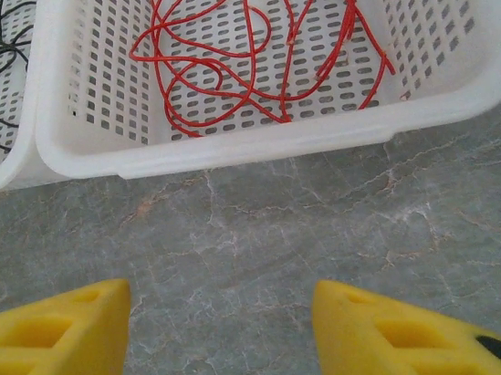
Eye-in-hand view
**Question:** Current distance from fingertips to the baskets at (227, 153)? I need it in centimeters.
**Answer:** ~9.6 centimeters

